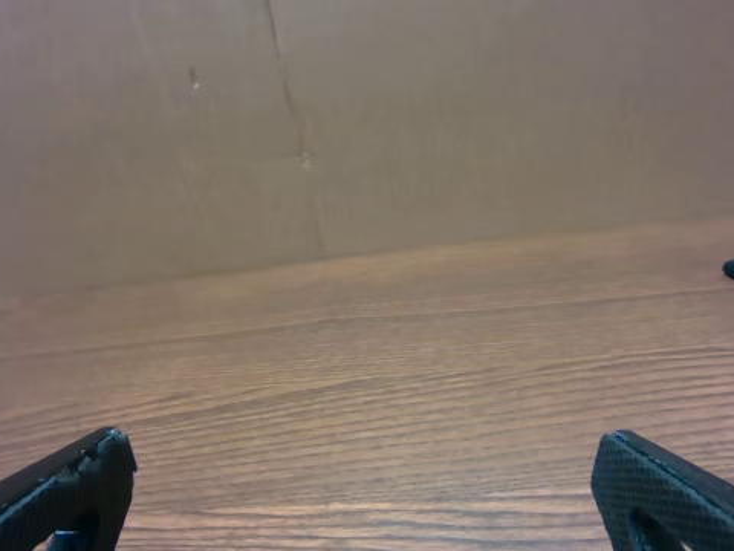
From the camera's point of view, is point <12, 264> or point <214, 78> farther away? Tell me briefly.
Seen from the camera, of point <214, 78> and point <12, 264> the further one is point <12, 264>.
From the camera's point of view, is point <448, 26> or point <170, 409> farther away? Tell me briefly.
Seen from the camera, of point <170, 409> and point <448, 26> the further one is point <448, 26>.
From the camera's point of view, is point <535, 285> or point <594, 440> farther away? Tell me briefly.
Seen from the camera, of point <594, 440> and point <535, 285> the further one is point <535, 285>.
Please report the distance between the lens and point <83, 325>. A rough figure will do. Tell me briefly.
Point <83, 325> is at a depth of 583 millimeters.
